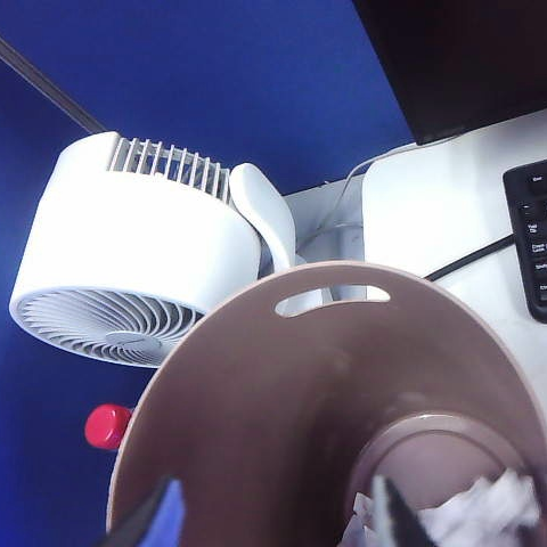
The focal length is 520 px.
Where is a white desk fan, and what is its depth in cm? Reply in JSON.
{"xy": [123, 263], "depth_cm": 38.1}
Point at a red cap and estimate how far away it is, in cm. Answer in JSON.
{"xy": [108, 426], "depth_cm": 38.9}
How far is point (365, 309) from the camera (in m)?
0.30
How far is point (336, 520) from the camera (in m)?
0.41
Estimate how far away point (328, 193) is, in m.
0.65
